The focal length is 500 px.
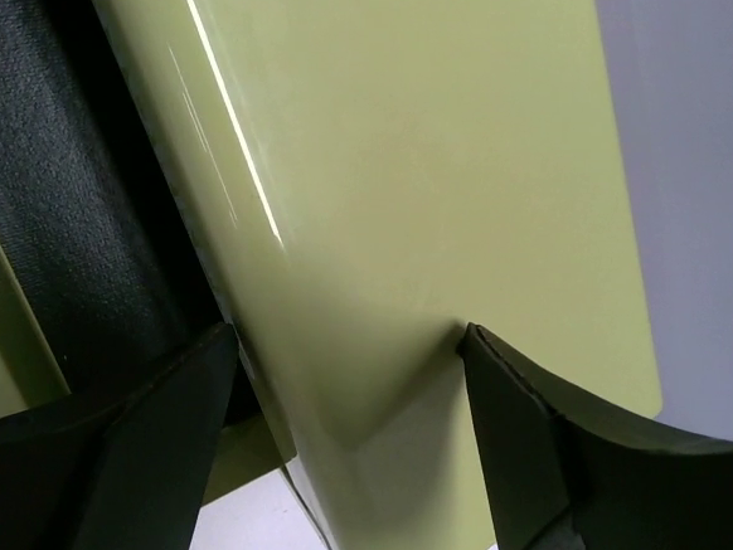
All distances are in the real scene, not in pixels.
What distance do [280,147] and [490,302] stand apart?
78mm

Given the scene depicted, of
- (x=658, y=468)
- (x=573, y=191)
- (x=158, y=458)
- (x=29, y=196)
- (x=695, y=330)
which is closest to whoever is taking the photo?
(x=658, y=468)

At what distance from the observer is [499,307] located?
6.07 inches

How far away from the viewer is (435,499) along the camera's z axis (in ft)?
0.494

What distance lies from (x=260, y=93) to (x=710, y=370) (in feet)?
1.403

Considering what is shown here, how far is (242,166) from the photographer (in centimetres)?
11.8

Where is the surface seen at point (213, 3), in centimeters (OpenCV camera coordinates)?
(-3.4, -6.1, 11.0)

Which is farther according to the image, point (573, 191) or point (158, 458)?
point (573, 191)

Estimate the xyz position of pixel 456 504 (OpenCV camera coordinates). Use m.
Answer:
(0.028, 0.072, 0.154)

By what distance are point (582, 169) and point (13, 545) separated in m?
0.170

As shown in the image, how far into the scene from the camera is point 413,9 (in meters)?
0.131

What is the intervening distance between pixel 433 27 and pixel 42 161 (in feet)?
0.541

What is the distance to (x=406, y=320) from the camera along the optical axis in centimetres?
14.0

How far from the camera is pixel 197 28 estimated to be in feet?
0.360

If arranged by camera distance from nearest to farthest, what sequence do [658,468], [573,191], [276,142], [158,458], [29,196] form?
[658,468] → [158,458] → [276,142] → [573,191] → [29,196]

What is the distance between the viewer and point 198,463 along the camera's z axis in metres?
0.117

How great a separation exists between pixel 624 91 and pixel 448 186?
304 mm

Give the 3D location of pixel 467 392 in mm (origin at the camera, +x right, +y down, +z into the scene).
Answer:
(30, 35, 145)

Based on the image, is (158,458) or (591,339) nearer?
(158,458)

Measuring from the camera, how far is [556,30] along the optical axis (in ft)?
0.502

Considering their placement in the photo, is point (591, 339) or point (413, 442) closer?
point (413, 442)

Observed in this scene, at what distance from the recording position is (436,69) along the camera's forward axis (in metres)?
0.136

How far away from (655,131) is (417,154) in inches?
12.09
